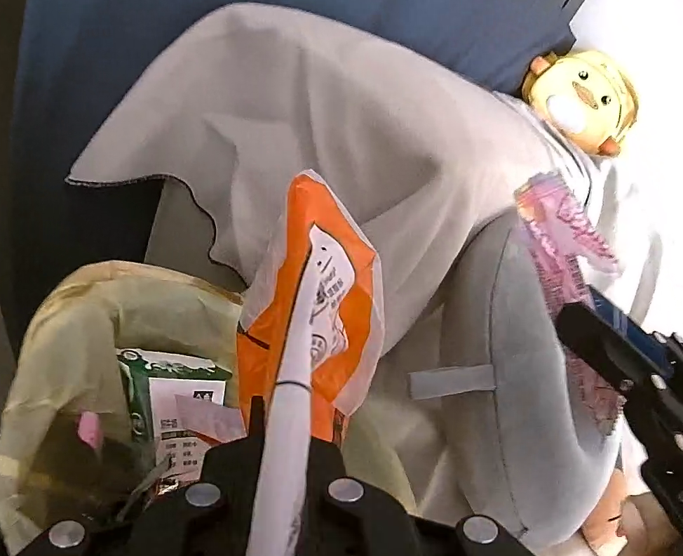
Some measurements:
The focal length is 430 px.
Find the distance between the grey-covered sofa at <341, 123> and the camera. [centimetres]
The grey-covered sofa at <341, 123> lies at roughly 25.7 cm from the camera.
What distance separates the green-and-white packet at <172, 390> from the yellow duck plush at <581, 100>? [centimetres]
The green-and-white packet at <172, 390> and the yellow duck plush at <581, 100> sit about 90.6 cm from each other.
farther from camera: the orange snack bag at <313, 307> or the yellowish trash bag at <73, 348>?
Comparing the yellowish trash bag at <73, 348> and the orange snack bag at <313, 307>, the more distant object is the yellowish trash bag.
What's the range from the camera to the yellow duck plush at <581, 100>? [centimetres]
In camera coordinates, the yellow duck plush at <581, 100> has a depth of 74.3 cm.
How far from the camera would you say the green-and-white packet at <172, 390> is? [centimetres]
The camera is separated from the green-and-white packet at <172, 390> by 23.8 cm.
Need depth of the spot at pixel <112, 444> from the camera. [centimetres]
Along the camera's viewing axis, the spot at pixel <112, 444> is 20.5 cm out.
